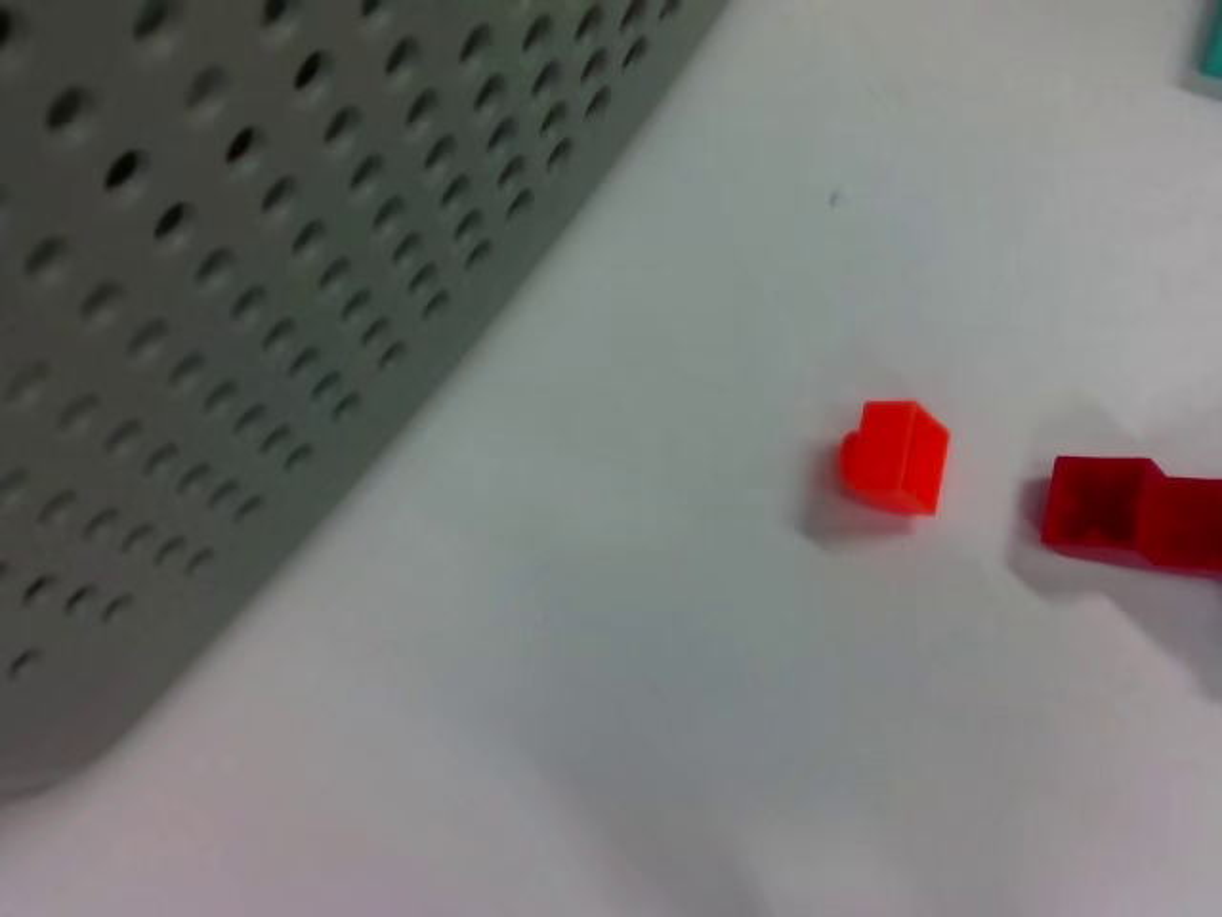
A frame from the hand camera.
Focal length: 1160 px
Prompt: At what distance from the camera does the red block seen at (892, 463) appear? [mm]
Response: 192

Prompt: Planning a pinch grasp on the red block seen at (892, 463): how wide is it? [mm]
Response: 17

